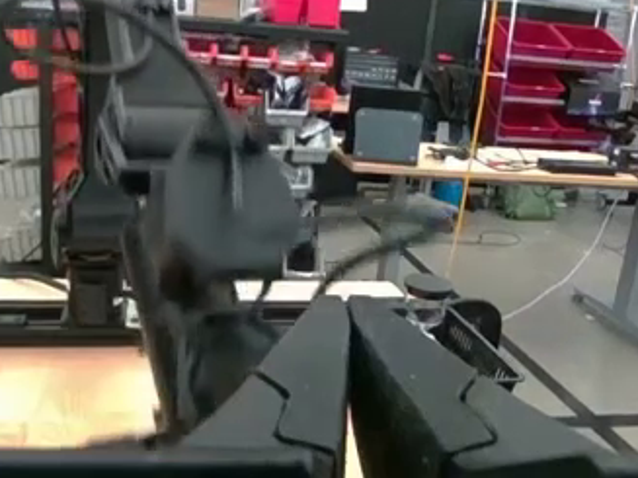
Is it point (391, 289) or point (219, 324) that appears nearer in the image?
point (219, 324)

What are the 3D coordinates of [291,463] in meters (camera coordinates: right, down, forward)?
(-0.002, 0.012, 0.035)

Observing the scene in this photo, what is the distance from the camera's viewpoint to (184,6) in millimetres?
2180

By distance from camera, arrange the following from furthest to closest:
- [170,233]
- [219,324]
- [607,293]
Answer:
[607,293] → [219,324] → [170,233]

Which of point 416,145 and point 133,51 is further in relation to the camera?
point 416,145

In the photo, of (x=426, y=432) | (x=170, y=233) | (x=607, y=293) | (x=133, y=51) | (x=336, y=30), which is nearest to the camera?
(x=426, y=432)

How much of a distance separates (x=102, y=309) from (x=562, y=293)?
124.32 inches

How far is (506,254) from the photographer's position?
3962 mm

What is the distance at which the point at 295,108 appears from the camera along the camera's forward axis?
2249mm

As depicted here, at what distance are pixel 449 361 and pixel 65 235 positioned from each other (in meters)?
0.559

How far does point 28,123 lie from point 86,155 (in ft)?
7.043

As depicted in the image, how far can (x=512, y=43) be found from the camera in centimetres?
485.2

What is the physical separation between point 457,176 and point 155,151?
6.815 ft

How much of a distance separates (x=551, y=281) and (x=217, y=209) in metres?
3.560

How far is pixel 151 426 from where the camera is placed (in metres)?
0.514

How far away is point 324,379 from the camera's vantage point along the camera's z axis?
2.89 inches

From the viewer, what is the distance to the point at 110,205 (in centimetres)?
57.9

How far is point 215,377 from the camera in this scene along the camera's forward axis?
329 mm

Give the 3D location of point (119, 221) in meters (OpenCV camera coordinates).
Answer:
(-0.190, -0.017, 0.587)

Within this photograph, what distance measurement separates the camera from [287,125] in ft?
7.397

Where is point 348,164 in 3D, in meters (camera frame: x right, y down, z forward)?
(0.100, -0.270, 2.271)

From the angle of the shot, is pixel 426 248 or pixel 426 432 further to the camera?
pixel 426 248

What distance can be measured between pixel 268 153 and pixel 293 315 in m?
0.434
